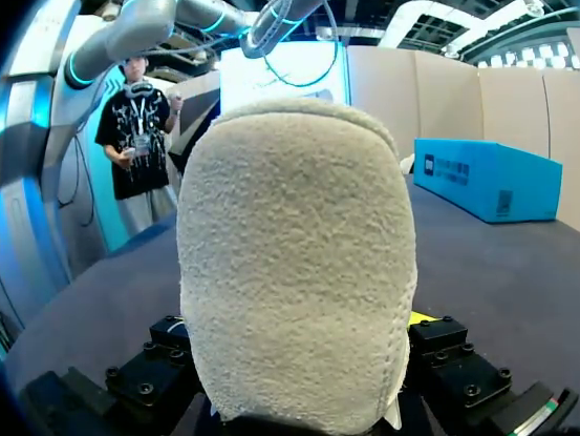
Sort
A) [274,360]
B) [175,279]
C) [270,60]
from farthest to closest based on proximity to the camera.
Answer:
[270,60] → [175,279] → [274,360]

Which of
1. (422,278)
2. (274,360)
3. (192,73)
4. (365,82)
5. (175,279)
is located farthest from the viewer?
(192,73)

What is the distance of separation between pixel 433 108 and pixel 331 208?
222.4cm

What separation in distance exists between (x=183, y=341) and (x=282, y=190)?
0.071 metres

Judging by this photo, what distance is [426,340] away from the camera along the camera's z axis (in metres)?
0.058

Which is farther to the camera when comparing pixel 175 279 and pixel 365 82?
pixel 365 82

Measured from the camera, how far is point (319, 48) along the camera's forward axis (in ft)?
4.666

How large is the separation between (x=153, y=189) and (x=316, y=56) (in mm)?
1561

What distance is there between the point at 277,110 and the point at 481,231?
357 mm

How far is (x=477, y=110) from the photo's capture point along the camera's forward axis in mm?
1415

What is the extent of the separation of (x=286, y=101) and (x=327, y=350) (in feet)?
0.210

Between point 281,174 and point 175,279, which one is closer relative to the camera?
point 281,174

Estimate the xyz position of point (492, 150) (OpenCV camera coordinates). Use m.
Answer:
(0.331, -0.118, 0.238)

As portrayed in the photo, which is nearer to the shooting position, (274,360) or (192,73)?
(274,360)

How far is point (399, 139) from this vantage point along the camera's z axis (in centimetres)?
172.3

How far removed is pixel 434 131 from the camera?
1.613 m

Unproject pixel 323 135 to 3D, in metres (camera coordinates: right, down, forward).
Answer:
(0.008, -0.020, 0.050)

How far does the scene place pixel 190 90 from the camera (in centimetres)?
214.5

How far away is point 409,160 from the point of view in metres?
1.590

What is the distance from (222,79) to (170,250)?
5.970ft

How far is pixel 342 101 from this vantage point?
1589 millimetres

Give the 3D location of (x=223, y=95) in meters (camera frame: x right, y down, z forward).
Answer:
(-0.577, -1.036, 1.608)

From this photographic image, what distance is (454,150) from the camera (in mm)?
358
